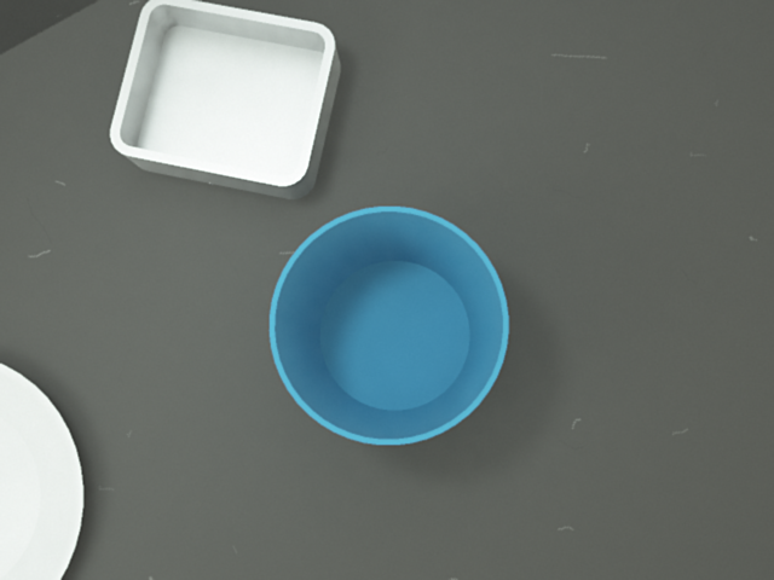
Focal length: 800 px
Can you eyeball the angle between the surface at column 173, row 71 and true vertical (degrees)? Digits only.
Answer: 90
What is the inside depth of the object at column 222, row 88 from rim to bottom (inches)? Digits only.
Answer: 1.0
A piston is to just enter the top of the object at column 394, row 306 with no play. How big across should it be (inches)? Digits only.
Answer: 3.9
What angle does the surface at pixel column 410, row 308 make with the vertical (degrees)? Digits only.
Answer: 90
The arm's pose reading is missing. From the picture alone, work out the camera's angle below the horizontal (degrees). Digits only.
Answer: 82
